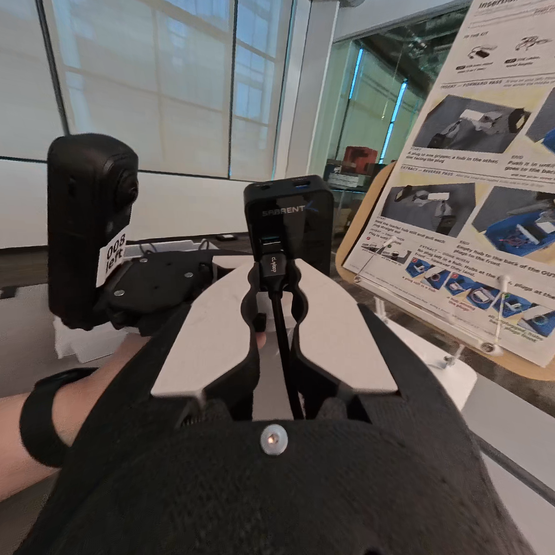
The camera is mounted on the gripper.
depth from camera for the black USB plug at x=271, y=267 0.134 m
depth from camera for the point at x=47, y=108 1.844 m
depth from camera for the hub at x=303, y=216 0.134 m
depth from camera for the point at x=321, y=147 3.308 m
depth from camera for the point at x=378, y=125 4.456 m
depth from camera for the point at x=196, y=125 2.562 m
